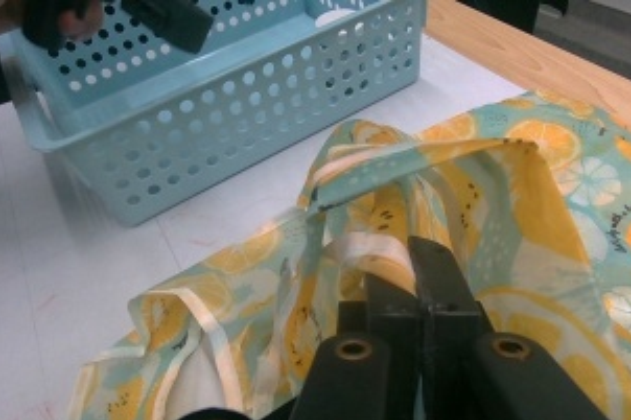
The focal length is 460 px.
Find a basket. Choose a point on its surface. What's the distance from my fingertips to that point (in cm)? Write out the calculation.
Where the fingertips would meet: at (398, 276), depth ≈ 11.2 cm
Basket: at (155, 118), depth ≈ 27.6 cm
Ahead = object depth - fingertip depth = 27.6 - 11.2 = 16.4 cm
Right of the fingertips ≈ -13.5 cm
Down from the fingertips ≈ -8.7 cm
Distance = √(ahead² + right² + down²) = √(16.4² + (-13.5)² + (-8.7)²) = 23.0 cm
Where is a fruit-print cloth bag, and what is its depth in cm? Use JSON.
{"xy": [629, 264], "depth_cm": 25.3}
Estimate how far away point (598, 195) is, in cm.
28.6
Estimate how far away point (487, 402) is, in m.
0.064
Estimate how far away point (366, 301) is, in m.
0.085
